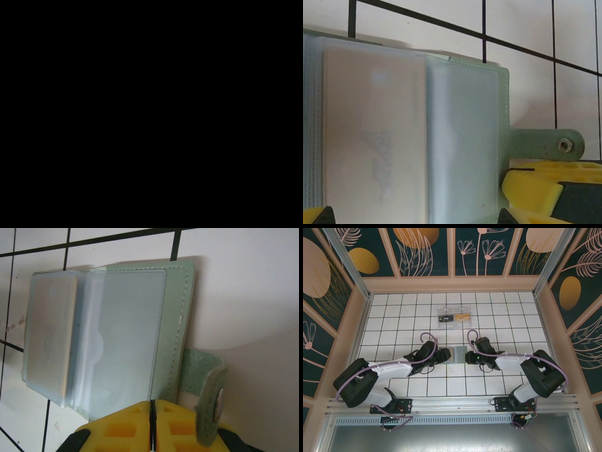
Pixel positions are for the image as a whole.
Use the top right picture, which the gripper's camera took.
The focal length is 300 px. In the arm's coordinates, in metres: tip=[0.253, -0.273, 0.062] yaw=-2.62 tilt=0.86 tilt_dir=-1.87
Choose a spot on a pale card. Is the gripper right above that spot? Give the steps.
Pale card: at (372, 149)
Going straight down, the gripper lands at: (350, 199)
Error right in the image ≈ 0.011 m
Error up in the image ≈ 0.020 m
Image right, in the arm's axes = (cos(yaw), sin(yaw)) = (cos(-2.62), sin(-2.62)) = (-0.867, -0.498)
Image up, in the arm's axes = (-sin(yaw), cos(yaw)) = (0.498, -0.867)
Move = error right * image right + error up * image up = 0.011 * (-0.867, -0.498) + 0.020 * (0.498, -0.867) = (0.000, -0.023) m
Goal = tip + move = (0.253, -0.273) + (0.000, -0.023) = (0.253, -0.296) m
Length of the move = sqrt(0.000^2 + (-0.023)^2) = 0.023 m
Lined up (within 0.02 m)? 0.023 >= 0.02, so no
